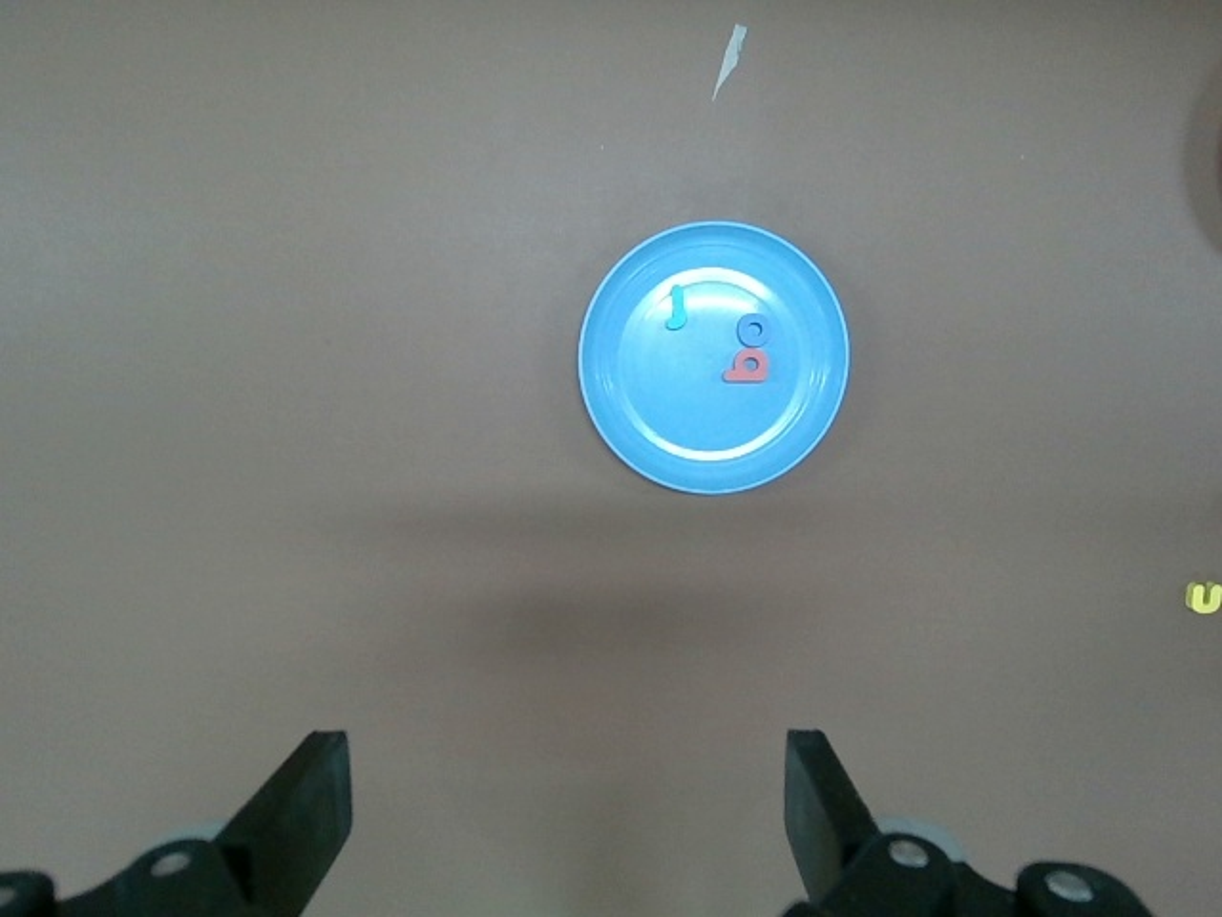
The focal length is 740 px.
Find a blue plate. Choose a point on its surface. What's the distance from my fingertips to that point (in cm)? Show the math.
Where the fingertips would meet: at (570, 746), depth: about 16.4 cm
Blue plate: at (715, 335), depth: about 55.3 cm
Ahead = object depth - fingertip depth = 55.3 - 16.4 = 38.9 cm
Right of the fingertips: about 8.4 cm
Down from the fingertips: about -16.0 cm
Distance = sqrt(ahead^2 + right^2 + down^2) = sqrt(38.9^2 + 8.4^2 + (-16.0)^2) = 42.9 cm
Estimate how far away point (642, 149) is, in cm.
53.8
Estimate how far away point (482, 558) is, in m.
0.58
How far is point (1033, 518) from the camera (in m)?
0.58
